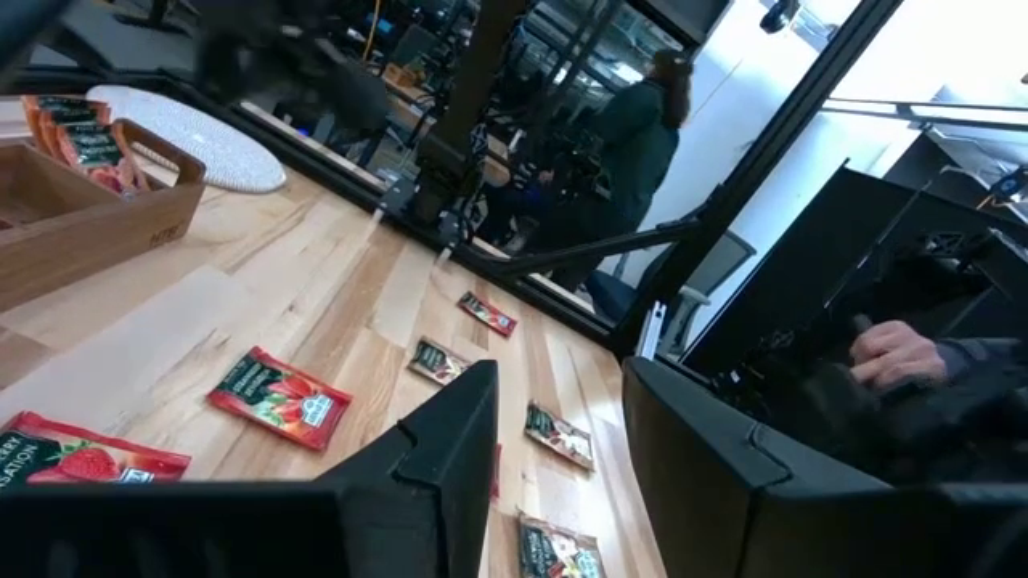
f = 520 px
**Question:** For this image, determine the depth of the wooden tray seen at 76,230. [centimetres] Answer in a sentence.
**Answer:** From the lens, the wooden tray seen at 76,230 is about 29.4 cm away.

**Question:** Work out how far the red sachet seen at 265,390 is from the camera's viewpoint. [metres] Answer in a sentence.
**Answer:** Looking through the camera, the red sachet seen at 265,390 is about 0.330 m away.

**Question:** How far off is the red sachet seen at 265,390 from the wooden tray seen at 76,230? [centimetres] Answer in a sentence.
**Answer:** The red sachet seen at 265,390 lies at a distance from the wooden tray seen at 76,230 of about 13.9 cm.

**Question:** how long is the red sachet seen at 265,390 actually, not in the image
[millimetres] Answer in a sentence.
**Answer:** In real life, the red sachet seen at 265,390 is about 74 mm long.

